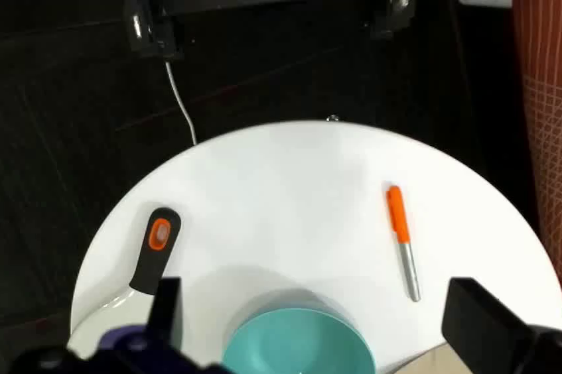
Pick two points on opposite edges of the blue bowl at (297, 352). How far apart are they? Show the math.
Actual span ≈ 17.9 cm
Edge pixels: (223, 363), (370, 351)
Apparent span = √((370 − 223)² + (363 − 351)²) = 147 px
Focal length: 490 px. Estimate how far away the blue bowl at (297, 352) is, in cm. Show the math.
Depth = focal length × actual span / apparent span = 490 × 17.9 / 147 = 59.7 cm
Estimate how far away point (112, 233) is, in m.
0.583
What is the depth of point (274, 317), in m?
0.609
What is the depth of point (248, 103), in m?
1.204
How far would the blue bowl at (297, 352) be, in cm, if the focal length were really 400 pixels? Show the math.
Depth = focal length × actual span / apparent span = 400 × 17.9 / 147 = 48.7 cm
